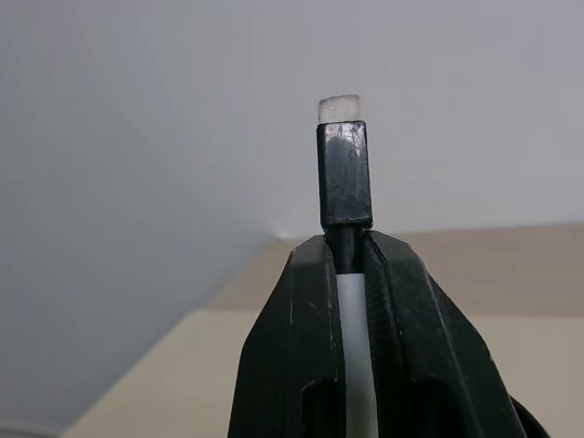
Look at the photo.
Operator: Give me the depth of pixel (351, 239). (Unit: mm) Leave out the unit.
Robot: 97
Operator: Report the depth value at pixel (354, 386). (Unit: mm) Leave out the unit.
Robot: 84
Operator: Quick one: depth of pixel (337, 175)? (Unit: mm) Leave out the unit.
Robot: 102
